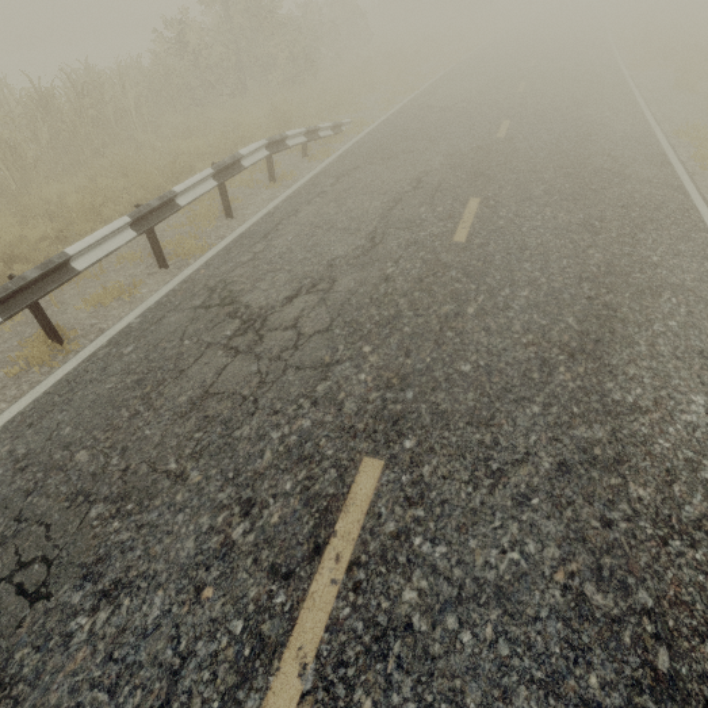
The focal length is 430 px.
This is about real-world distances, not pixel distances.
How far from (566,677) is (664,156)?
10674 mm

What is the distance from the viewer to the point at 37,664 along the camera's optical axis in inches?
96.9

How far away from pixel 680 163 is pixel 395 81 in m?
13.7

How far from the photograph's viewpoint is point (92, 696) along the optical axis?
90.7 inches

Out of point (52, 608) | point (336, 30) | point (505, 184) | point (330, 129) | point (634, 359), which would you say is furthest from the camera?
point (336, 30)

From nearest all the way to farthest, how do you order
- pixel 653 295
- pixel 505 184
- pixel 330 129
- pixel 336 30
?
pixel 653 295, pixel 505 184, pixel 330 129, pixel 336 30

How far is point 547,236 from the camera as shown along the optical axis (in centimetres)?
638

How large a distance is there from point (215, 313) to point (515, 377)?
3.55 metres

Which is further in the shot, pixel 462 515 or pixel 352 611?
pixel 462 515

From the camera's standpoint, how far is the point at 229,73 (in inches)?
656

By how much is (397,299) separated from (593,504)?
3096mm

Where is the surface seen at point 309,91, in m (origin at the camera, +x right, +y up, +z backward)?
(-1.53, 9.17, -16.06)

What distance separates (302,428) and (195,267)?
3.86 m

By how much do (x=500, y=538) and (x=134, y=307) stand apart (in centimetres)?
536

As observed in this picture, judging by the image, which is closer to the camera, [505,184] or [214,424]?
[214,424]

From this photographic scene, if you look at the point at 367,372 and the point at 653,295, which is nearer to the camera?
the point at 367,372

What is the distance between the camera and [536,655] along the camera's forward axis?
2.28 m

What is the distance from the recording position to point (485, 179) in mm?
8381

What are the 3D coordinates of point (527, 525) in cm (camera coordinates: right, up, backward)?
(121, -120, -288)

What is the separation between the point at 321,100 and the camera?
51.8 feet

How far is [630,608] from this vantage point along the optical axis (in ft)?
8.01

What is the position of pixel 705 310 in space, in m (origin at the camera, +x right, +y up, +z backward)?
(4.02, 0.48, -4.83)
